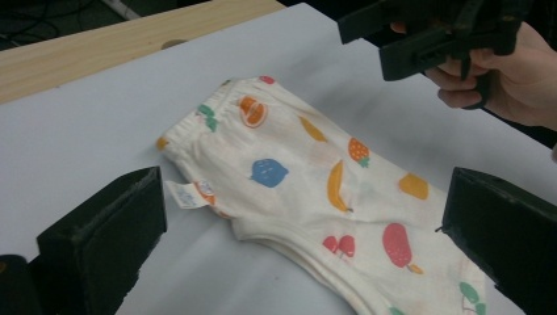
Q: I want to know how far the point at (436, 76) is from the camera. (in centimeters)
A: 24.8 centimeters
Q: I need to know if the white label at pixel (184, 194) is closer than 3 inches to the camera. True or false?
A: false
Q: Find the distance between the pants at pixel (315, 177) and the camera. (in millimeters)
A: 248 millimeters
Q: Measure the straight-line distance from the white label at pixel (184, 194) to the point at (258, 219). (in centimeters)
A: 5.4 centimeters
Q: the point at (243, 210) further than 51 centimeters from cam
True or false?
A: false
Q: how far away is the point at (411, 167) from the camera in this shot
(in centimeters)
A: 29.9 centimeters
